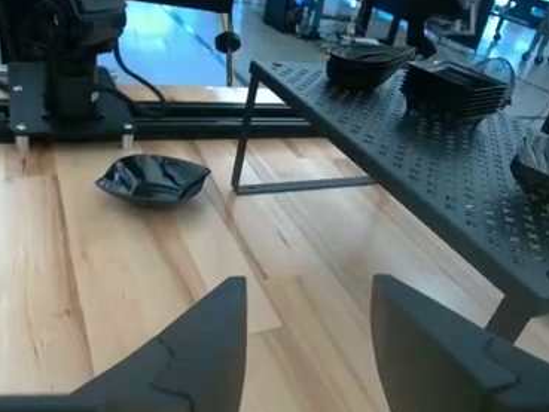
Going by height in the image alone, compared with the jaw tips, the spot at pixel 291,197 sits higher.
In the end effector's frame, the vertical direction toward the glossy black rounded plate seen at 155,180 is down.
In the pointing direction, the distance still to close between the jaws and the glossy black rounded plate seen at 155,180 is 331 millimeters.
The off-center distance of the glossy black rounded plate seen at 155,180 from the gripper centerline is 114 millimeters left.
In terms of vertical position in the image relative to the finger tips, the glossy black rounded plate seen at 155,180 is further up.
